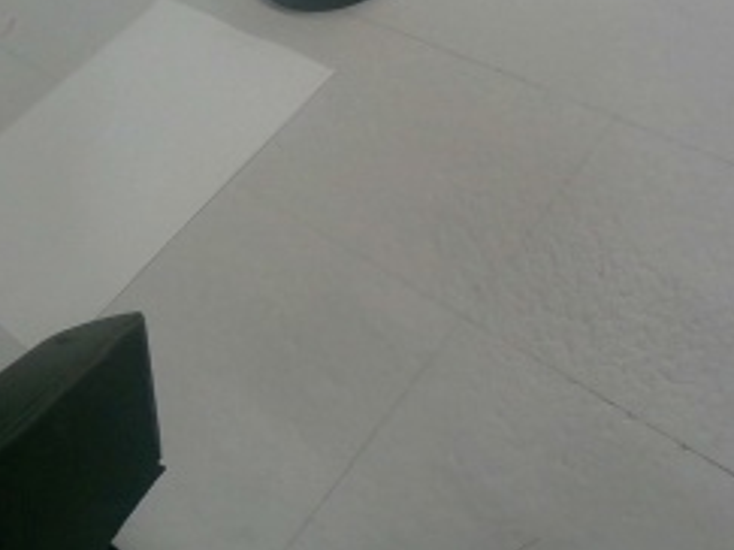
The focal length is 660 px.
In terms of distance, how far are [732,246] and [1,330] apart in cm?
23.4

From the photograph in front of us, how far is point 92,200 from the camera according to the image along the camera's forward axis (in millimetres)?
249

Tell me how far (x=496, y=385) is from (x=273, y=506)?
69 millimetres

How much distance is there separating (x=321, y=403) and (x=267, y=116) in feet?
0.391

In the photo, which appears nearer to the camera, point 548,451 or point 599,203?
point 548,451

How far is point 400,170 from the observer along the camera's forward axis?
227mm

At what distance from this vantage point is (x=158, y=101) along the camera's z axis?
10.66 inches

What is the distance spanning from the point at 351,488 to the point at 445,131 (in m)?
0.127

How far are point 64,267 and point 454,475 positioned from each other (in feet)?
0.501

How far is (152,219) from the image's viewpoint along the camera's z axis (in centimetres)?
23.9

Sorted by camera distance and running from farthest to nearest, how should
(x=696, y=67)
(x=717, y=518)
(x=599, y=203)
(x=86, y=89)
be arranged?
(x=86, y=89) > (x=696, y=67) > (x=599, y=203) > (x=717, y=518)

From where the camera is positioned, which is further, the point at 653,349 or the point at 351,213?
the point at 351,213

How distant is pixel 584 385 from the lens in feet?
0.574

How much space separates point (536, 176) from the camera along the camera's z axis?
21.5cm

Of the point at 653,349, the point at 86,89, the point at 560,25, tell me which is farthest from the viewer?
the point at 86,89

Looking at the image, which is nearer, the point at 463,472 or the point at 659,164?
the point at 463,472

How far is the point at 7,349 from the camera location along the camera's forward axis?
0.221m

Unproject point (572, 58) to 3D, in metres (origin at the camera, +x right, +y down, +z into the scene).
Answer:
(0.076, -0.080, 0.239)

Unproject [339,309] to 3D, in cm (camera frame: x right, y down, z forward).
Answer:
(-0.8, 1.1, 20.4)

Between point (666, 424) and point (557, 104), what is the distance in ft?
0.391

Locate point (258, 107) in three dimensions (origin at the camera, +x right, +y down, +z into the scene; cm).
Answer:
(-4.1, -6.4, 25.7)

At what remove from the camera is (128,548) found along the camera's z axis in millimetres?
179

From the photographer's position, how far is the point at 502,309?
7.57 inches
